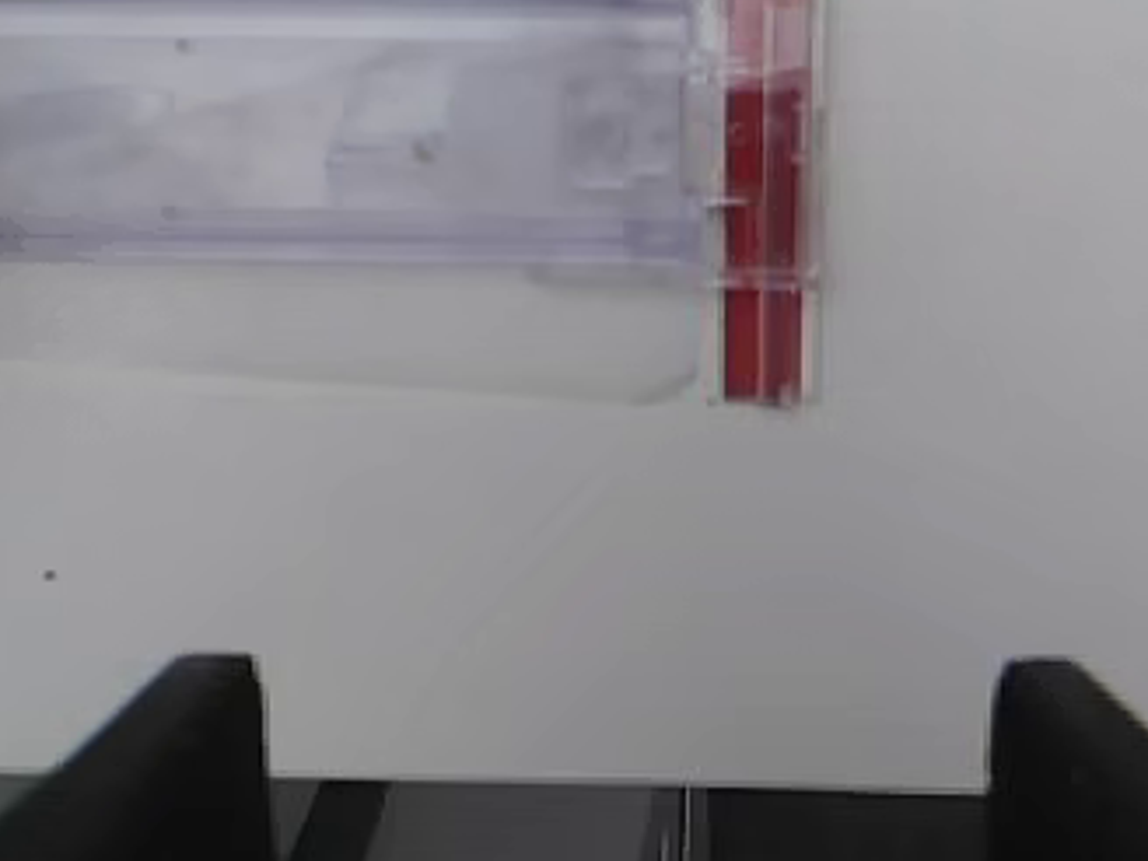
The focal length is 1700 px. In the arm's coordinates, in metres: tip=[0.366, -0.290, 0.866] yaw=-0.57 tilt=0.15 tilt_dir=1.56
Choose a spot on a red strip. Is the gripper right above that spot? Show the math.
Red strip: pixel (750, 218)
Going straight down, the gripper lands at: (690, 380)
Gap right in the picture ≈ 0.006 m
Gap up in the picture ≈ 0.022 m
Picture right, in the arm's axes = (cos(yaw), sin(yaw)) = (cos(-0.57), sin(-0.57)) = (0.842, -0.540)
Picture up, in the arm's axes = (-sin(yaw), cos(yaw)) = (0.540, 0.842)
Move = gap right × picture right + gap up × picture up = 0.006 × (0.842, -0.540) + 0.022 × (0.540, 0.842) = (0.017, 0.015) m
Goal = tip + move = (0.366, -0.290) + (0.017, 0.015) = (0.383, -0.275) m
Length of the move = √(0.017² + 0.015²) = 0.023 m
Lined up (within 0.02 m)? 0.023 ≥ 0.02, so no
